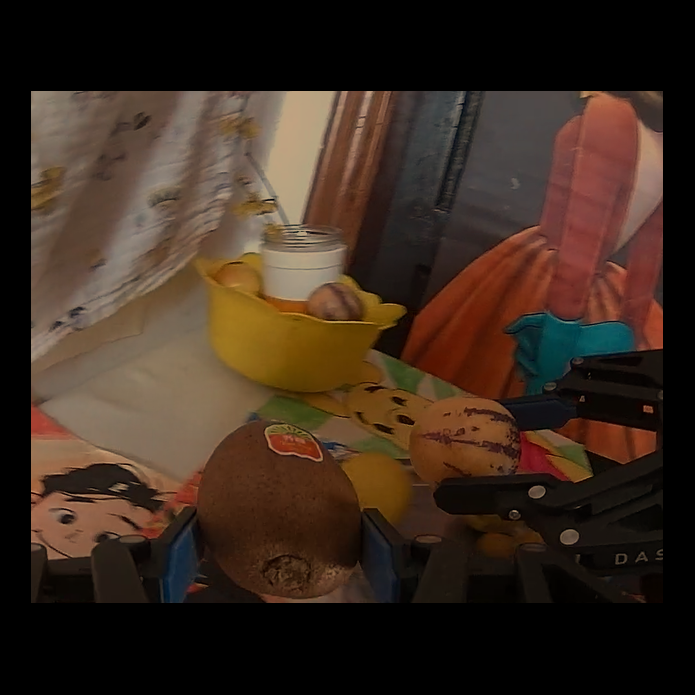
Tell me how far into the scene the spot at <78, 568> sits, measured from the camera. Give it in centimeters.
8.1cm or so.
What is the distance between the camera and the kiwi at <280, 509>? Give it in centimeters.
Approximately 12.2cm.
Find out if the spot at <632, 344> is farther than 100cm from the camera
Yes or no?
No
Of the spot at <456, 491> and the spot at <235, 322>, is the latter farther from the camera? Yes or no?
Yes
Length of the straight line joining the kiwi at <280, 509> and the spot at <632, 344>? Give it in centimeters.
I'd say 85.3cm.
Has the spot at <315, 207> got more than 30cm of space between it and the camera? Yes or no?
Yes
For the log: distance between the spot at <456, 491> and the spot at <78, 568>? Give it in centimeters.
Around 15.4cm, point to point.
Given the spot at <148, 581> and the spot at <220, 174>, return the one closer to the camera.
Closer: the spot at <148, 581>
